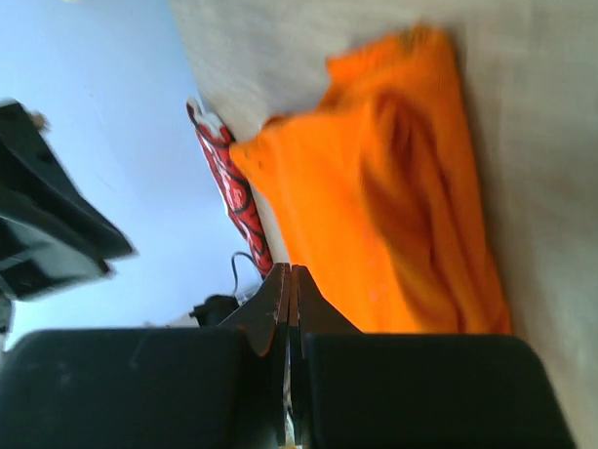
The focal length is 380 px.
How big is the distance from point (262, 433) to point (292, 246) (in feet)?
0.641

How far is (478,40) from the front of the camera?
9.3 cm

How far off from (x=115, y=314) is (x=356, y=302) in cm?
83.7

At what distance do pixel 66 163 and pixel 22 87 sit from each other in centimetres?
13.8

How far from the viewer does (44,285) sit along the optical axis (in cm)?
20.0

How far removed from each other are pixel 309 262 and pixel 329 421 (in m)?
0.199

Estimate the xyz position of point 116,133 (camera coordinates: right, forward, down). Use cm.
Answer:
(-33.3, 69.2, -16.7)

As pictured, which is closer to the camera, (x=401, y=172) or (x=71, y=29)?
(x=401, y=172)

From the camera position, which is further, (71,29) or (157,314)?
(157,314)

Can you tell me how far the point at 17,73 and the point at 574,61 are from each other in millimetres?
743

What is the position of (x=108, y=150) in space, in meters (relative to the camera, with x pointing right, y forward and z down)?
(-0.353, 0.702, -0.137)

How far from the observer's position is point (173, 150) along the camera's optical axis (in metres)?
0.748

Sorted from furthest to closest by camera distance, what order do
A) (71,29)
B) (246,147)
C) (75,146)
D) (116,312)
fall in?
1. (116,312)
2. (75,146)
3. (71,29)
4. (246,147)

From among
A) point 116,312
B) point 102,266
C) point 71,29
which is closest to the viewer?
point 102,266

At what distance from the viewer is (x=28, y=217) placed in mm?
175

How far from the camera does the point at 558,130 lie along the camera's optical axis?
0.272 feet

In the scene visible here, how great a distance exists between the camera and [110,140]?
0.694m

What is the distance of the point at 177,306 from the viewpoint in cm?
94.6

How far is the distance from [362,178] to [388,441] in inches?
4.04

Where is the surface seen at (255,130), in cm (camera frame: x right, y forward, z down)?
(-4.2, 36.6, -9.0)

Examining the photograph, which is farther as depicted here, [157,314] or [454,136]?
[157,314]

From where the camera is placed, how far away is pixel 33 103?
0.618 metres

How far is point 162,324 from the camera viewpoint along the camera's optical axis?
954 millimetres
